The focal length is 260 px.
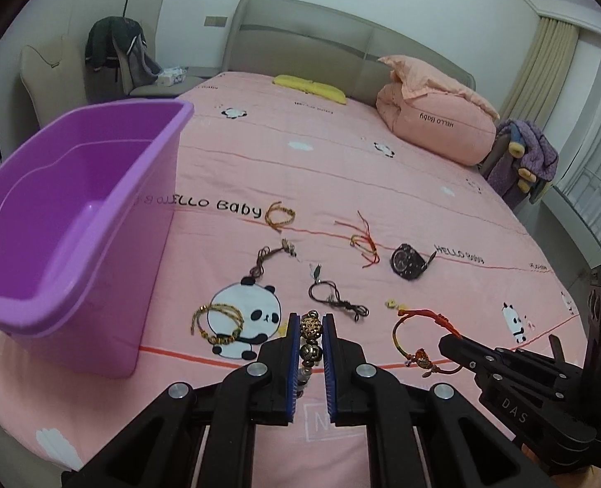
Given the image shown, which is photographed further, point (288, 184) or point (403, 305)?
point (288, 184)

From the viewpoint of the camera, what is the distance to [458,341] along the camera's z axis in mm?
158

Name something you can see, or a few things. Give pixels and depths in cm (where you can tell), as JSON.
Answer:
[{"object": "jacket", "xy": [101, 40]}, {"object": "beaded charm bracelet", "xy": [311, 332]}, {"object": "green-gold bead bracelet", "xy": [218, 321]}, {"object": "empty purple bin", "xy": [63, 228]}, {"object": "pink pillow", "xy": [435, 125], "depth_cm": 103.7}, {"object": "black cord necklace", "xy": [335, 299]}]

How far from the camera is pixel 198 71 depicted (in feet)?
4.465

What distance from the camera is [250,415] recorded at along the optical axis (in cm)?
5.9

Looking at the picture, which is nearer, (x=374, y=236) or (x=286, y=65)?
(x=374, y=236)

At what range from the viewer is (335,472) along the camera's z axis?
18.4cm

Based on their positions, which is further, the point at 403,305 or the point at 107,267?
the point at 403,305

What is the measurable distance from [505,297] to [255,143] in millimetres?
783

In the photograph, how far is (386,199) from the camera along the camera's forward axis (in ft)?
2.033

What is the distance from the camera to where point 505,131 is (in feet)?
3.495

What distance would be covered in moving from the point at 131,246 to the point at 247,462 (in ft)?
0.687

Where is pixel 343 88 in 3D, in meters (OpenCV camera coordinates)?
(0.287, -1.098, 1.521)

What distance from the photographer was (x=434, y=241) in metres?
0.547

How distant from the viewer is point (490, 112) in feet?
3.305

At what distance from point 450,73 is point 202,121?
189.6 centimetres

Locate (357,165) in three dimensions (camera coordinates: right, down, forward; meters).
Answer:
(0.169, -0.236, 0.723)

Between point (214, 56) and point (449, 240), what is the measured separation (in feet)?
6.468
